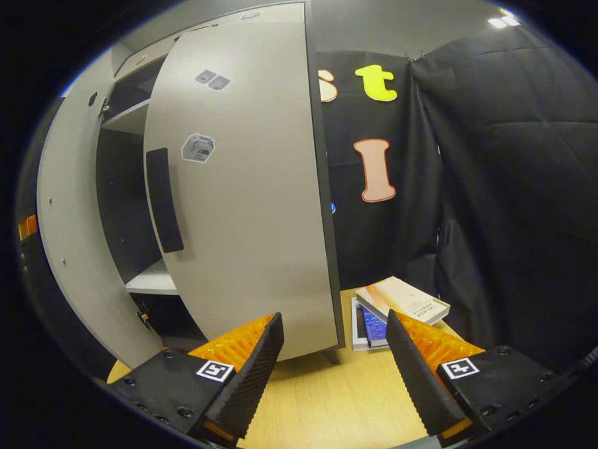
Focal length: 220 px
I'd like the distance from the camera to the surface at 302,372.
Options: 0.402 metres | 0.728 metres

0.402 metres

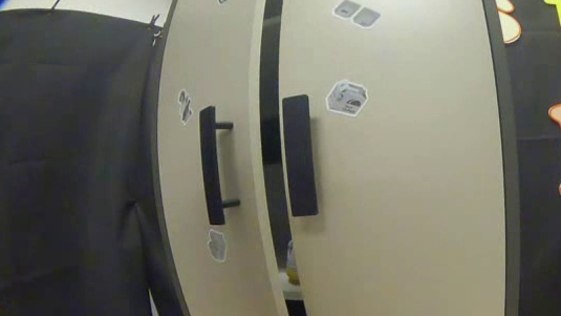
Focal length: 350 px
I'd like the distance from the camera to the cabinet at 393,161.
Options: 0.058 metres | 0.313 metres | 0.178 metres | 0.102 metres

0.313 metres

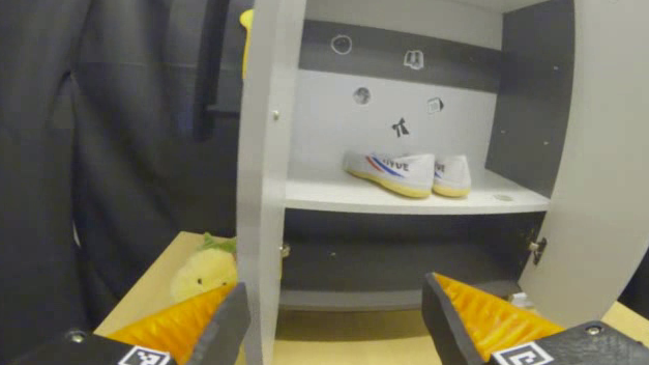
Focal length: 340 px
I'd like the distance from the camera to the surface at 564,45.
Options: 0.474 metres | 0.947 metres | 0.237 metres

0.474 metres

